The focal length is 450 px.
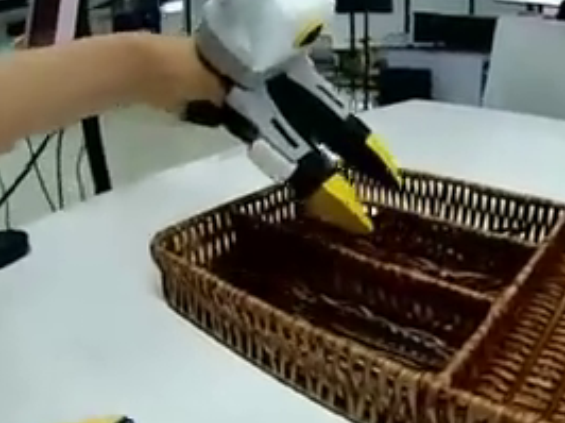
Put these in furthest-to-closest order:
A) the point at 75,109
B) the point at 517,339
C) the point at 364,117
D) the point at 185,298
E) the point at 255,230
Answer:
the point at 364,117
the point at 255,230
the point at 185,298
the point at 75,109
the point at 517,339

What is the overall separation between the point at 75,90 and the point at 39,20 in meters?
0.58

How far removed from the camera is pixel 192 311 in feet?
1.05

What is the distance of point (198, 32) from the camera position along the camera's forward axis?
0.28 m

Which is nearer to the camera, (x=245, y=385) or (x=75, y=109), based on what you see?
(x=245, y=385)

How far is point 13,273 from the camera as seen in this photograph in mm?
435

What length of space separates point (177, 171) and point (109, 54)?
435 millimetres

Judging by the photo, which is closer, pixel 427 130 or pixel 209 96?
pixel 209 96

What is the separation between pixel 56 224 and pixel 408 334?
48.8 centimetres

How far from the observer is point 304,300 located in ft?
1.07

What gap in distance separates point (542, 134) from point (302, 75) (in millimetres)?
656

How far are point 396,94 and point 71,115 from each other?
11.987 ft

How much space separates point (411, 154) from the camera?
67.9 centimetres

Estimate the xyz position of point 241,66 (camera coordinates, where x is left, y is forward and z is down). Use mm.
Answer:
(29, 276, -91)

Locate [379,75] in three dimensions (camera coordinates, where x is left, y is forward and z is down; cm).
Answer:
(-79.5, 368.2, -117.7)

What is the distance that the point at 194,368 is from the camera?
10.97 inches

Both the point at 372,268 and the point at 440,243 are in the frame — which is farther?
the point at 440,243

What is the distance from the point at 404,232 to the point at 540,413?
0.654 ft

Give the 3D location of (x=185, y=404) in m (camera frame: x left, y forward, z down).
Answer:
(0.062, 0.249, 0.113)

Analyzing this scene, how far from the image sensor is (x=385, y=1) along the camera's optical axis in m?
3.30

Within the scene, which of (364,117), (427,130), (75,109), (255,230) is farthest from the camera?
(364,117)

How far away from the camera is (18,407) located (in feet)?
0.82

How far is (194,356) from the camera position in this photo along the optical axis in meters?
0.29
